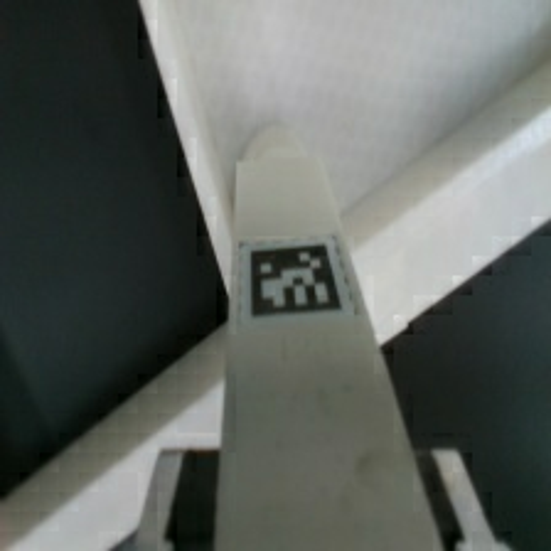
The camera sees the spot at (x=38, y=456) at a depth of 0.193 metres.
distance from the spot at (x=495, y=185) to the spot at (x=79, y=87) is roughly 0.167 metres
In camera coordinates, the spot at (x=178, y=229) has a depth of 0.174 metres.
